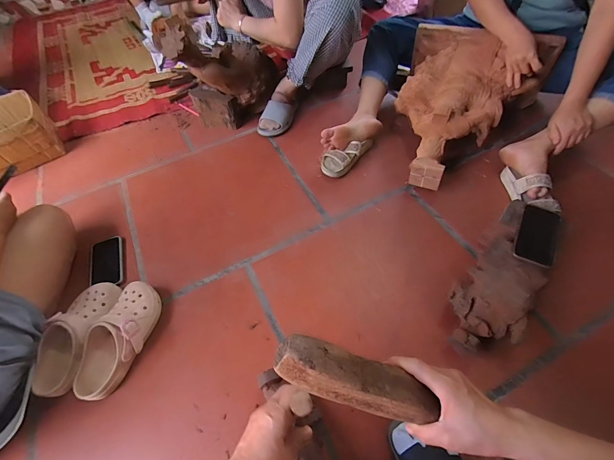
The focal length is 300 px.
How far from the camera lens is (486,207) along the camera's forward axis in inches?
35.75

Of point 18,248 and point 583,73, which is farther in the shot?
point 583,73

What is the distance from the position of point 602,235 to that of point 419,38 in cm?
79.4

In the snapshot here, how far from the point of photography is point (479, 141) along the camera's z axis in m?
0.906

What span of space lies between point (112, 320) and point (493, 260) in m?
0.817

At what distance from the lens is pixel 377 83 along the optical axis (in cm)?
99.6

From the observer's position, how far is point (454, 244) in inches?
29.87

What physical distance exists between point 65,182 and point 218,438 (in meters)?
0.973

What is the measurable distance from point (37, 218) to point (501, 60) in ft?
4.347

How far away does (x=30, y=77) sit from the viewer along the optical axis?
146.4 centimetres

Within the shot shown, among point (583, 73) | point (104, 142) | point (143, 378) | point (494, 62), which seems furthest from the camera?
point (104, 142)

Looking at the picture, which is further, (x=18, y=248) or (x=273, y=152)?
(x=273, y=152)

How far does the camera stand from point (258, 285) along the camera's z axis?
29.28 inches

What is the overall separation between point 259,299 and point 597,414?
736mm

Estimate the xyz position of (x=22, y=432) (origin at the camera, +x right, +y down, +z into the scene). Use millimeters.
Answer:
(-577, 411, 604)

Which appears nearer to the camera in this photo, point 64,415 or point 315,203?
point 64,415

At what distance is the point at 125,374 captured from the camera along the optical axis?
2.079ft

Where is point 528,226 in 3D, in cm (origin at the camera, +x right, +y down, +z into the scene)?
(52.3, -0.8, 70.3)

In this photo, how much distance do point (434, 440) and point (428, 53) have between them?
110.1cm

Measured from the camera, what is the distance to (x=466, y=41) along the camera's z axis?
3.040ft

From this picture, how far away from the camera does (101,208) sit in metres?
0.927

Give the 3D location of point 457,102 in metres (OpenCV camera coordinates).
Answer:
(0.441, -0.375, 0.873)

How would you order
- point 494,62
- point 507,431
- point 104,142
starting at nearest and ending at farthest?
point 507,431 < point 494,62 < point 104,142
